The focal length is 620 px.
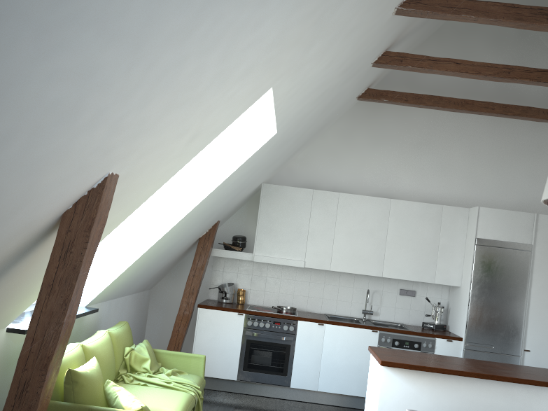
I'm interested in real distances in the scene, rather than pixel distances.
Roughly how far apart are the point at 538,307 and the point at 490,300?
0.53 m

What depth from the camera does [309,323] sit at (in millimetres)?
6773

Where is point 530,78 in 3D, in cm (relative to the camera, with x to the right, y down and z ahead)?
(243, -120, 589)

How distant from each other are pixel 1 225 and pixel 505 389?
3648mm

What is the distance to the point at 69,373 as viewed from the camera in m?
3.53

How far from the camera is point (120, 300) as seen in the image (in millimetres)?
6210

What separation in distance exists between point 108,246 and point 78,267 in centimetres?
246

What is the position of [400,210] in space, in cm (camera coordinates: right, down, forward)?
(146, 6, 713)

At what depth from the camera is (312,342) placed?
676 cm

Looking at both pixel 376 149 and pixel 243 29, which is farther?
pixel 376 149

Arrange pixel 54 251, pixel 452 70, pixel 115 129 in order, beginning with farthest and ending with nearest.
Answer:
pixel 452 70
pixel 54 251
pixel 115 129

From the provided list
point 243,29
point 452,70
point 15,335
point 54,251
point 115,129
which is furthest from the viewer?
point 452,70

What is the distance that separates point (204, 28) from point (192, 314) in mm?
5191

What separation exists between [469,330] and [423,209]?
4.73ft

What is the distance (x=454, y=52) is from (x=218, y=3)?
616cm

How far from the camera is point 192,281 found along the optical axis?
697 cm

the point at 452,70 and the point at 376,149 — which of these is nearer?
the point at 452,70

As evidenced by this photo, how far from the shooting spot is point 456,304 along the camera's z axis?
7.13 metres

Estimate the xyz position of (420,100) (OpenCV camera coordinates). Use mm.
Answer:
(1709, -1220, 7236)

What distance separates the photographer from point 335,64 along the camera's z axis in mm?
4688

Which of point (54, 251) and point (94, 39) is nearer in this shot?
point (94, 39)

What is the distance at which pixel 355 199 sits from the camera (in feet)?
23.5

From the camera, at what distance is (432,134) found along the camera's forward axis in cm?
765
